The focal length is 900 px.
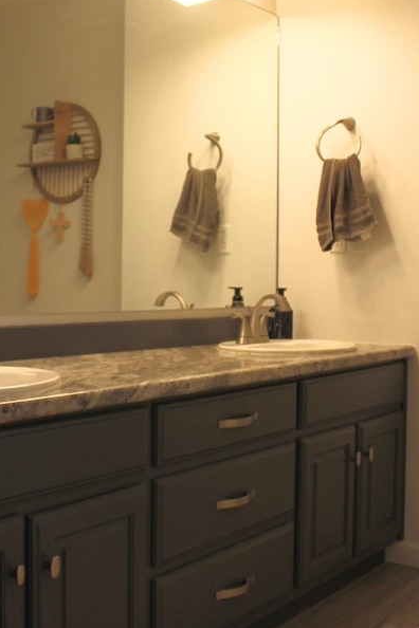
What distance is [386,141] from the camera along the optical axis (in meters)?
3.09

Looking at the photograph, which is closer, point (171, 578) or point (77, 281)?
point (171, 578)

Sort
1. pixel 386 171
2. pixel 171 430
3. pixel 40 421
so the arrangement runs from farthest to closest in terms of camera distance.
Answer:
1. pixel 386 171
2. pixel 171 430
3. pixel 40 421

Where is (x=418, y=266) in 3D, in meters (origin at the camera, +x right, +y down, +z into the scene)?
(0.69, -0.16, 3.04)

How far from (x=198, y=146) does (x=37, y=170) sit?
0.77 metres

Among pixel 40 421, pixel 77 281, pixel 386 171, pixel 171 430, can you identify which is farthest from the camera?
pixel 386 171

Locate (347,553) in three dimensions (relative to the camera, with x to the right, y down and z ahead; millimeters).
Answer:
(404, 701, 2742)

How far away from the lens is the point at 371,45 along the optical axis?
310cm

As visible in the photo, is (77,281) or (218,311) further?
(218,311)

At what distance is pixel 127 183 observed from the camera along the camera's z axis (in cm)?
272

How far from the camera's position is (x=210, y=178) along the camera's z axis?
3.05 meters

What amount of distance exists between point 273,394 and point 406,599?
0.87 meters

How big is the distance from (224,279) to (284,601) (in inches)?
43.7

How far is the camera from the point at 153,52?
9.23ft

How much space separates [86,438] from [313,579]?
110 cm

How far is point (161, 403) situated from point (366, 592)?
122 cm

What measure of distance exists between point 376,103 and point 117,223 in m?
1.06

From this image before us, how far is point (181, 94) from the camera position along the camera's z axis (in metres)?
2.95

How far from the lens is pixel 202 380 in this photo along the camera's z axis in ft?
6.72

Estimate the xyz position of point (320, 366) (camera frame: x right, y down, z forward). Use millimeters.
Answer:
(305, 143, 2533)

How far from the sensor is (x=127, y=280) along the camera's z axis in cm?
272

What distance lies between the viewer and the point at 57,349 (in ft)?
8.11
